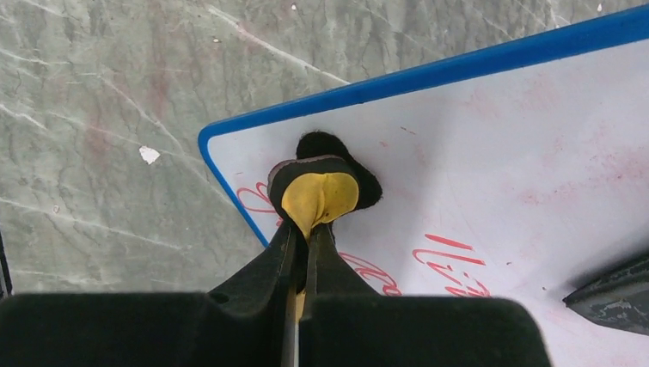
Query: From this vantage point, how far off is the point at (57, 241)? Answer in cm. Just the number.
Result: 19.6
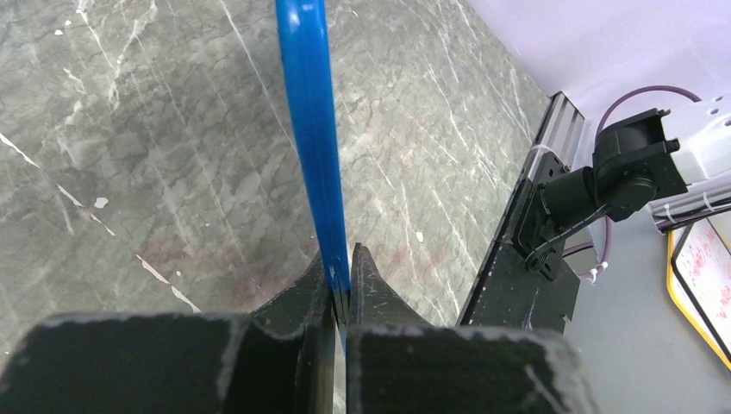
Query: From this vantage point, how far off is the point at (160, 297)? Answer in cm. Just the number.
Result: 21.7
